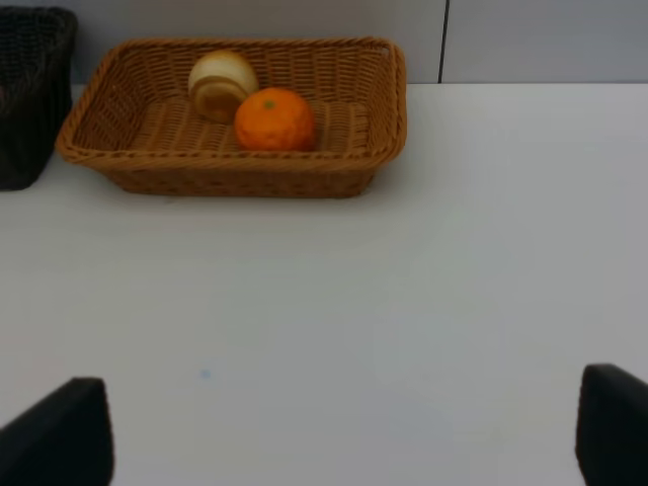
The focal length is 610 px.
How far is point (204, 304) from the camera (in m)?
0.47
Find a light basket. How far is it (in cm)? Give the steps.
Location: (234, 182)
Endpoints: (66, 120), (406, 116)
Apparent span = √((406 − 66)² + (120 − 116)²) = 340 px
True span ≈ 29.2 cm
Distance = focal length × true span / apparent span = 610 × 29.2 / 340 = 52.4 cm
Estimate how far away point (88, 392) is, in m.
0.11
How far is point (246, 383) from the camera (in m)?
0.42
